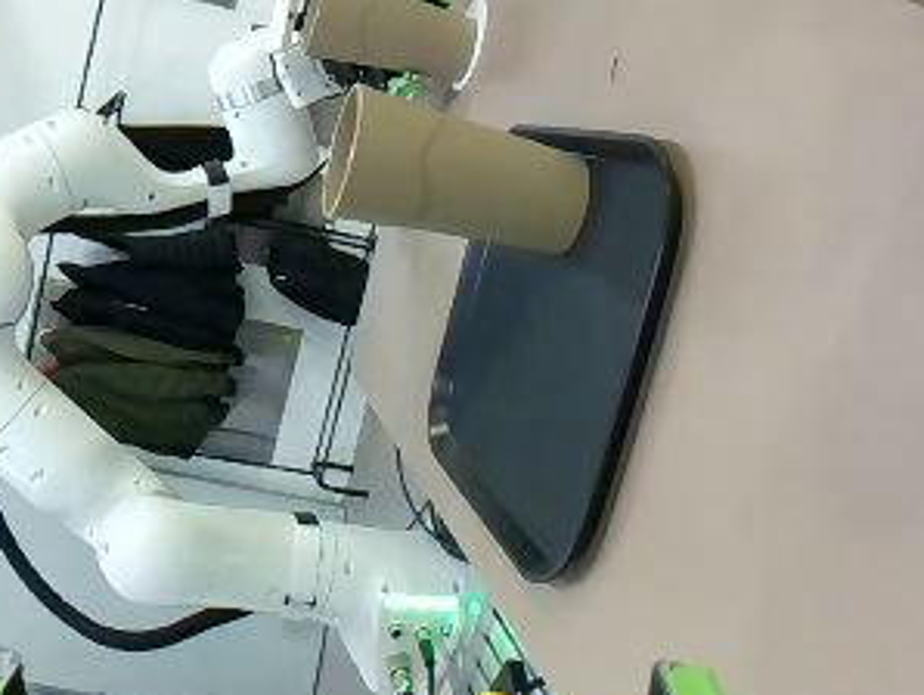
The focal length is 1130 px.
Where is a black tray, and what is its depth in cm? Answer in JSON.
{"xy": [550, 336], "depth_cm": 71.6}
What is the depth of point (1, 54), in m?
4.136
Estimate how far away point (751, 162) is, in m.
0.509
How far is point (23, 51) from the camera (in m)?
4.146
